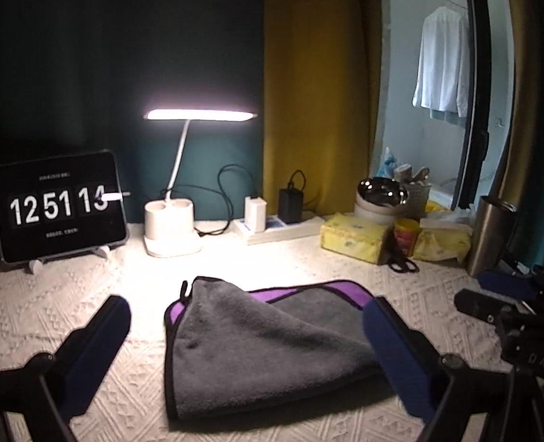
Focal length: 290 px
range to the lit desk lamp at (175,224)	0.524 m
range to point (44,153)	0.430 m
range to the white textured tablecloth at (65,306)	0.320 m
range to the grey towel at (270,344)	0.306 m
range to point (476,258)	0.464 m
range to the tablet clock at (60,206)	0.417 m
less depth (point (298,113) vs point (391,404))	point (391,404)
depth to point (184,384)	0.240 m
